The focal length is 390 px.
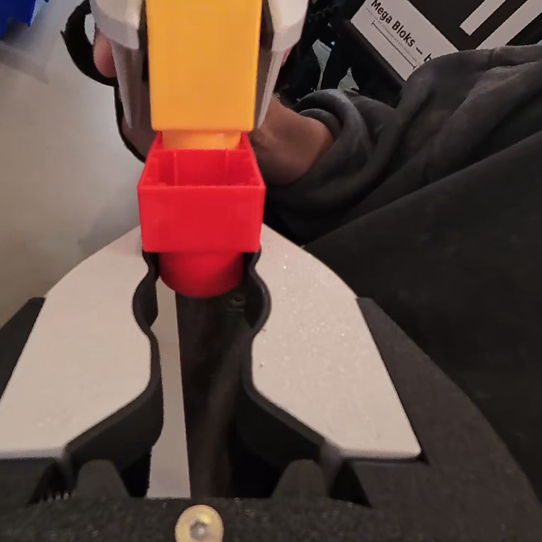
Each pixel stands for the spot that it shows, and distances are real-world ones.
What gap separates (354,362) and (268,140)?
0.307 metres

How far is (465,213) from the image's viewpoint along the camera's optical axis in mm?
307

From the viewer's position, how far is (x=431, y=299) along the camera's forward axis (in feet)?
0.999

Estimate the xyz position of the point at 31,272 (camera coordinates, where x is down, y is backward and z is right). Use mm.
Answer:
(1, -200, -134)

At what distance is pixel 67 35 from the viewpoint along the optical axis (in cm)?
15.1

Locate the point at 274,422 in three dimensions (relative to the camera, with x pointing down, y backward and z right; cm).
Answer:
(2.6, -7.0, 0.0)

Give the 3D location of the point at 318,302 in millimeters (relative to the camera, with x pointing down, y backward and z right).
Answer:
(7, -95, 10)

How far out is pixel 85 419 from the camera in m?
0.063

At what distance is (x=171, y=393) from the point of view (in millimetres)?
218

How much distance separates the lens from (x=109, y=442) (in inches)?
2.50

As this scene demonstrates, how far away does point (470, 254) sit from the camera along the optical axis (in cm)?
29.7

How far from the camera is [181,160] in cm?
10.9

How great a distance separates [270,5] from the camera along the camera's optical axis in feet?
0.373
